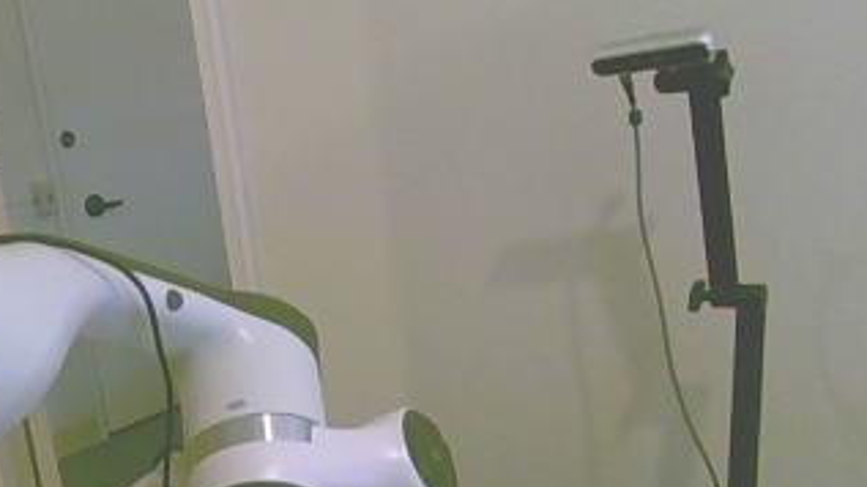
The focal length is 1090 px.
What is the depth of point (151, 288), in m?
0.654
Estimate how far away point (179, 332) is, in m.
0.688
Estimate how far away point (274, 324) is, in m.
0.715
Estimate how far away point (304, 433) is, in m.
0.674
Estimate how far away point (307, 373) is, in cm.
71.1
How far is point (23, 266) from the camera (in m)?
0.547
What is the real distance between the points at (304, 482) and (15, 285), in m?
0.220
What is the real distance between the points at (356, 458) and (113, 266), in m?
0.189
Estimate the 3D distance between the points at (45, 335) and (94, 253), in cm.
10.4
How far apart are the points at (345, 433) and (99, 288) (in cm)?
18.2
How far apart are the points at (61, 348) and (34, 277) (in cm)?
3.9
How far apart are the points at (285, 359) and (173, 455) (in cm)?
15.3
